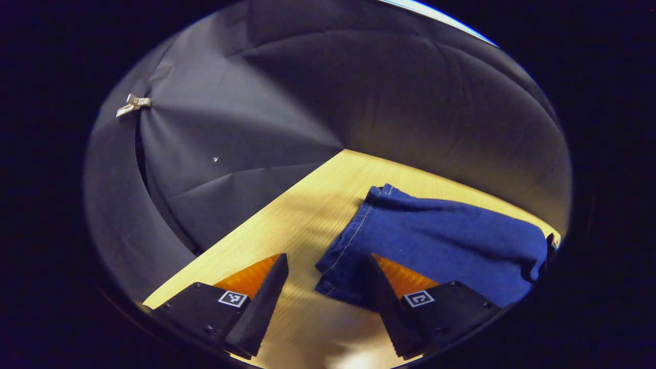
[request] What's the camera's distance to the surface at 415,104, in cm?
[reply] 20.3cm or so.
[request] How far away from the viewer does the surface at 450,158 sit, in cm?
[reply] About 24.8cm.
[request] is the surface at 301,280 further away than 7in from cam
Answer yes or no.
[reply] no
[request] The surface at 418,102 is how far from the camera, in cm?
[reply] About 19.7cm from the camera.
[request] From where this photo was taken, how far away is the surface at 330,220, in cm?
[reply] That's 21.1cm.
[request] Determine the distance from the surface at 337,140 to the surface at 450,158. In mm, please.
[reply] I get 250mm.
